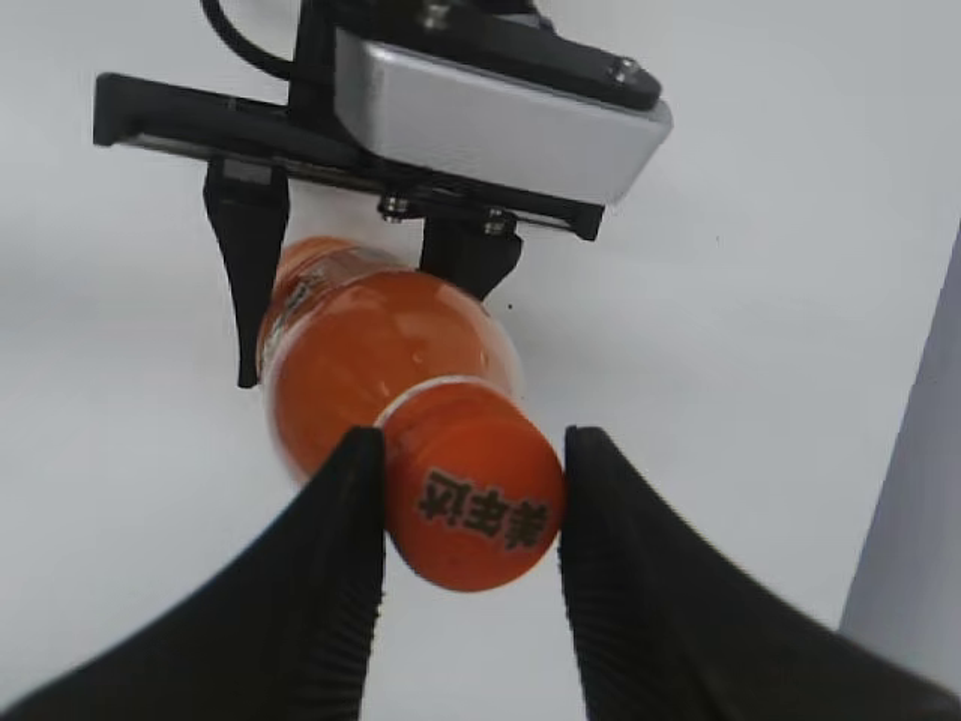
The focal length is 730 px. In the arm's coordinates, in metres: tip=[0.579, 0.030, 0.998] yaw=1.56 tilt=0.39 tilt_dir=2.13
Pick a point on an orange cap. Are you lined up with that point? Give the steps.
Orange cap: at (473, 509)
Where the gripper would land: (477, 487)
Gap right in the image: about -0.003 m
Gap up in the image: about 0.000 m
Image right, in the arm's axes = (cos(yaw), sin(yaw)) = (cos(1.56), sin(1.56)) = (0.011, 1.000)
Image up, in the arm's axes = (-sin(yaw), cos(yaw)) = (-1.000, 0.011)
Move = gap right * image right + gap up * image up = -0.003 * (0.011, 1.000) + 0.000 * (-1.000, 0.011) = (0.000, -0.003) m
New position = tip + move = (0.579, 0.030) + (0.000, -0.003) = (0.579, 0.027) m
Length of the move = sqrt(0.000^2 + (-0.003)^2) = 0.003 m
Lined up (within 0.02 m)? 0.003 < 0.02, so yes
